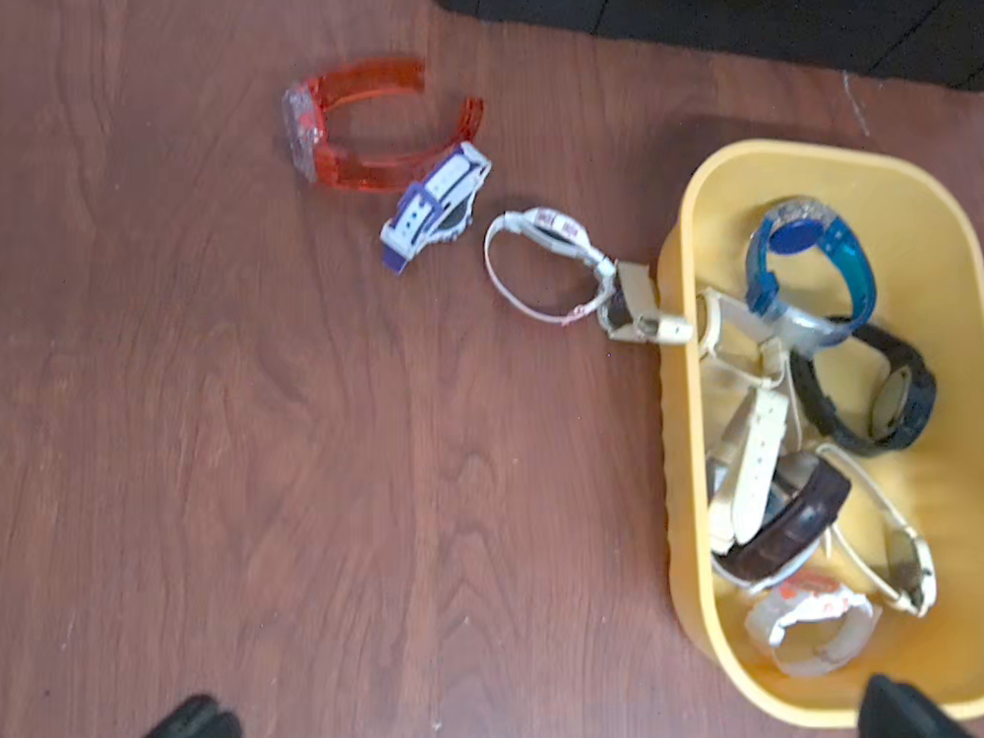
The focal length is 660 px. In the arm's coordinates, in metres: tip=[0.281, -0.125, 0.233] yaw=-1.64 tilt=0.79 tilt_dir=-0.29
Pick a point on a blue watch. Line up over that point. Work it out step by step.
Blue watch: pixel (802, 224)
Spot straight below the gripper: (451, 595)
Error right in the picture ~ 0.182 m
Error up in the picture ~ 0.180 m
Picture right, in the arm's axes = (cos(yaw), sin(yaw)) = (cos(-1.64), sin(-1.64)) = (-0.069, -0.998)
Picture up, in the arm's axes = (-sin(yaw), cos(yaw)) = (0.998, -0.069)
Move = error right * picture right + error up * picture up = 0.182 * (-0.069, -0.998) + 0.180 * (0.998, -0.069) = (0.167, -0.194) m
Goal = tip + move = (0.281, -0.125) + (0.167, -0.194) = (0.448, -0.319) m
Distance to move = sqrt(0.167**2 + (-0.194)**2) = 0.256 m
Lined up already (within 0.02 m)? 0.256 >= 0.02, so no
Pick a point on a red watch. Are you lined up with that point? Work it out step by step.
Red watch: pixel (330, 162)
Spot straight below the gripper: (451, 595)
Error right in the picture ~ -0.069 m
Error up in the picture ~ 0.188 m
Picture right, in the arm's axes = (cos(yaw), sin(yaw)) = (cos(-1.64), sin(-1.64)) = (-0.069, -0.998)
Picture up, in the arm's axes = (-sin(yaw), cos(yaw)) = (0.998, -0.069)
Move = error right * picture right + error up * picture up = -0.069 * (-0.069, -0.998) + 0.188 * (0.998, -0.069) = (0.192, 0.056) m
Goal = tip + move = (0.281, -0.125) + (0.192, 0.056) = (0.473, -0.069) m
Distance to move = sqrt(0.192**2 + 0.056**2) = 0.200 m
Lined up (within 0.02 m)? 0.200 >= 0.02, so no
